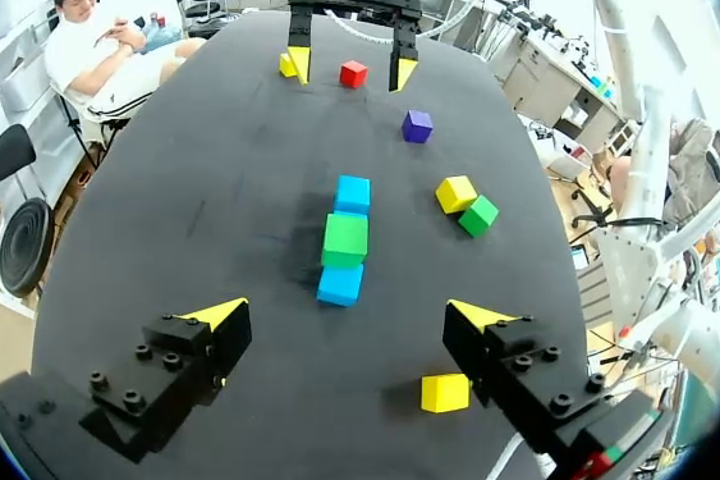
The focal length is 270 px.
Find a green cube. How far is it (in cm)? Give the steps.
Position in the image: (347, 232)
Opposite edges: (345, 215), (345, 266)
Size in the image = 266 − 215 = 51 px
Physical size ≈ 3.8 cm
Depth = focal length × physical size / size in the image = 270 × 3.8 / 51 = 20.1 cm
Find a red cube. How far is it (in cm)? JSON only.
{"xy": [354, 72], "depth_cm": 37.5}
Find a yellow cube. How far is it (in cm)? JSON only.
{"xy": [445, 392], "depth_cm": 16.2}
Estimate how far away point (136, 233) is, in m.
0.21
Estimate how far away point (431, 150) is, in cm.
34.8
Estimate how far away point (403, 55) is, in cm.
23.2
